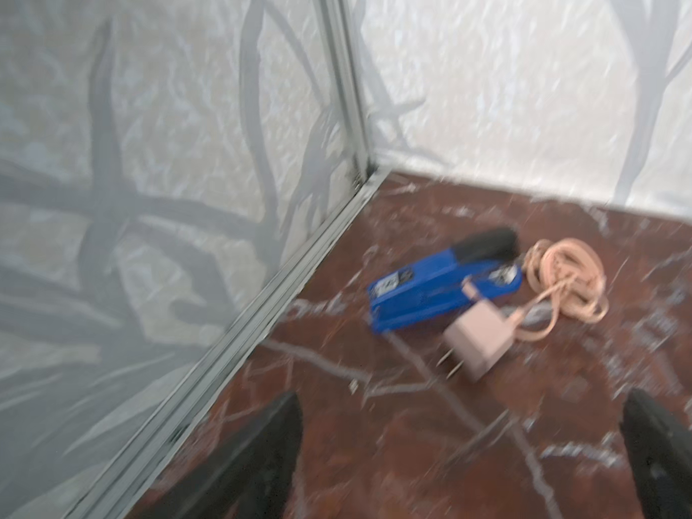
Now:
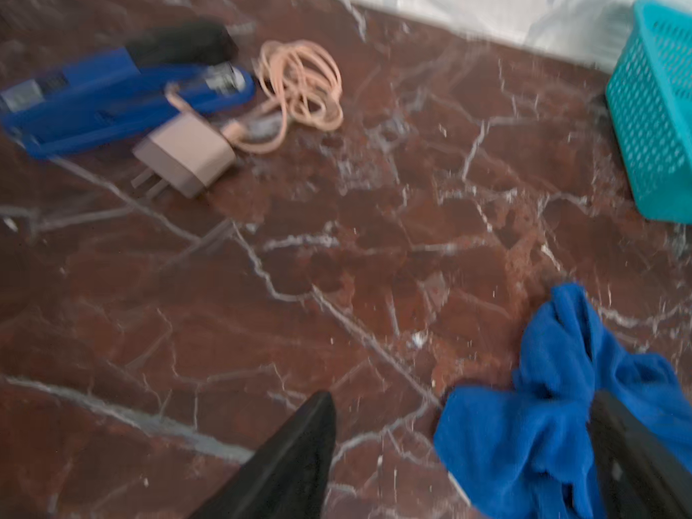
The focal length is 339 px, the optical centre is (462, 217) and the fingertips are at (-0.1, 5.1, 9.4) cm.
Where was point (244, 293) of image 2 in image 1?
[525, 510]
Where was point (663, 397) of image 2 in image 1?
out of view
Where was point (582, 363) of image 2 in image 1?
out of view
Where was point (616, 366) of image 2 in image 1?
out of view
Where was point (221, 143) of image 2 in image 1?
[508, 330]
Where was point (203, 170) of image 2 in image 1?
[493, 354]
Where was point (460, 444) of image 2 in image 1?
out of view
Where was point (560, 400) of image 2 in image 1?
out of view
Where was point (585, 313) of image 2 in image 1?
out of view
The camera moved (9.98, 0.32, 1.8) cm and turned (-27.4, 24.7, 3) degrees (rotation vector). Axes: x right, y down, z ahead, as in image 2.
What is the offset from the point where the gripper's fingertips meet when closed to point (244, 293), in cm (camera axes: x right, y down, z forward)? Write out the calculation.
Match in image 1: (525, 510)
Lens distortion: small
Corrected for the turn = (525, 510) rotated by (27.4, -24.7, -3) degrees = (385, 299)
Shift in x = 385 − 244 = 141 px
Pixels from centre = 385 − 462 = -77 px
Depth = (focal length × move right − pixels from centre × move ahead) ÷ shift = (339 × 9.98 − (-77) × 1.8) ÷ 141 = (3383.22 − (-138.6)) ÷ 141 = 3521.82 ÷ 141 = 25.0 cm
Right of the camera ≈ -16.1 cm
Down from the camera ≈ 5.2 cm
Offset = (right, down, depth) − fingertips = (-16.1, 5.2, 25.0) − (-0.1, 5.1, 9.4) = (-16.0, 0.1, 15.6) cm
Is that point where the fingertips would close? no
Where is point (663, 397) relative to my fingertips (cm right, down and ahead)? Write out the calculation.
Match in image 1: out of view, so can't triangulate
Estimated depth ≈ 28.3 cm
Right of the camera ≈ 16.8 cm
Down from the camera ≈ 14.1 cm
Offset = (right, down, depth) − fingertips = (16.8, 14.1, 28.3) − (-0.1, 5.1, 9.4) = (16.9, 9.0, 18.9) cm
Is that point where the fingertips would close? no
